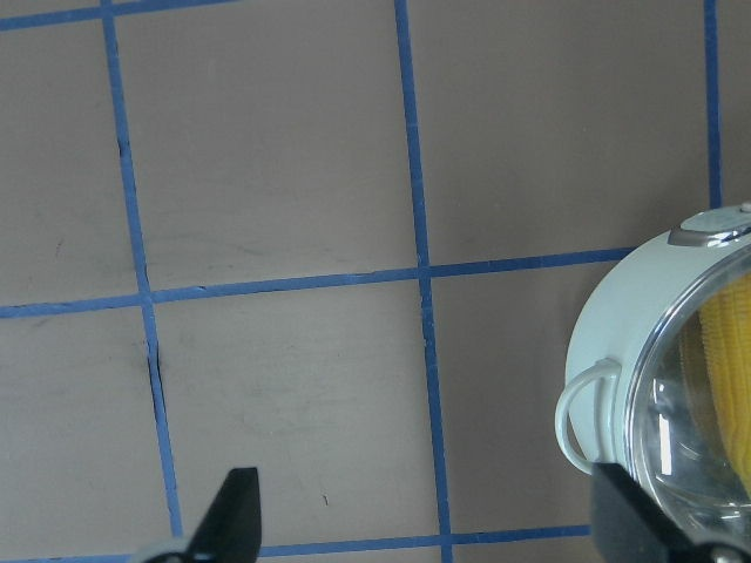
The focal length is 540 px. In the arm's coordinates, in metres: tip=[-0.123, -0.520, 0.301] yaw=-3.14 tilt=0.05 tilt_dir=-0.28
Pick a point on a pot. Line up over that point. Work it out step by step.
Pot: pixel (611, 353)
Where the gripper would land: (411, 318)
Gap right in the image ≈ 0.129 m
Gap up in the image ≈ -0.006 m
Image right, in the arm's axes = (cos(yaw), sin(yaw)) = (cos(-3.14), sin(-3.14)) = (-1.000, -0.002)
Image up, in the arm's axes = (-sin(yaw), cos(yaw)) = (0.002, -1.000)
Move = gap right × image right + gap up × image up = 0.129 × (-1.000, -0.002) + (-0.006) × (0.002, -1.000) = (-0.129, 0.006) m
New position = tip + move = (-0.123, -0.520) + (-0.129, 0.006) = (-0.252, -0.514) m
Distance to move = √((-0.129)² + 0.006²) = 0.129 m
Lined up already (within 0.02 m)? 0.129 ≥ 0.02, so no
